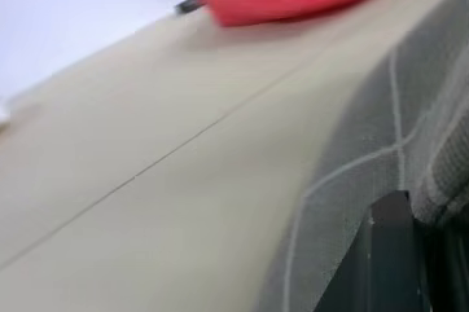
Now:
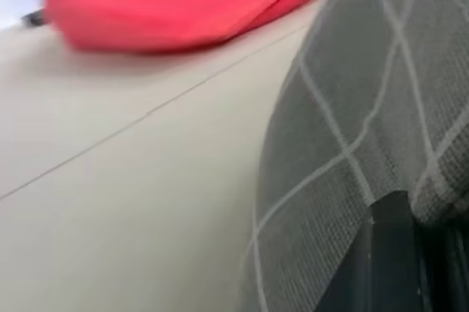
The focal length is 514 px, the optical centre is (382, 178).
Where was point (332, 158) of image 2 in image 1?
moved
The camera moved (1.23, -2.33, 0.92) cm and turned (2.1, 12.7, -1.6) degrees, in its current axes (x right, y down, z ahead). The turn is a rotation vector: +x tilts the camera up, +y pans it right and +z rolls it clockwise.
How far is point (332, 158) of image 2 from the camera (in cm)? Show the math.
Same point in image 1: it moved, so can't triangulate
Depth ~ 12.9 cm
